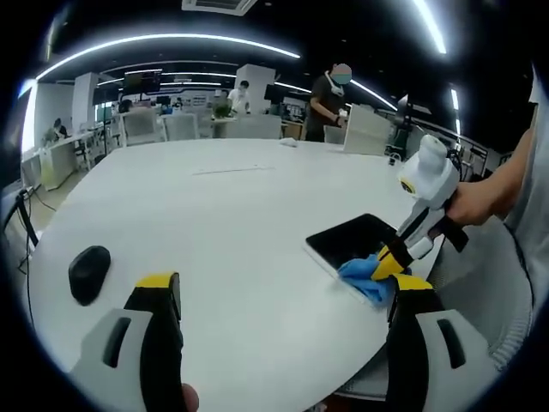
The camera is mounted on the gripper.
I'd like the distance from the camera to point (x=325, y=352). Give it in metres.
About 0.154 m from the camera.
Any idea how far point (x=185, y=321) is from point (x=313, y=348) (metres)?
Around 0.154 m, point to point.
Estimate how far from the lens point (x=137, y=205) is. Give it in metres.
The camera is 0.367 m from point (x=137, y=205).
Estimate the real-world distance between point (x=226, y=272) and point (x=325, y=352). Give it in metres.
About 0.177 m apart.
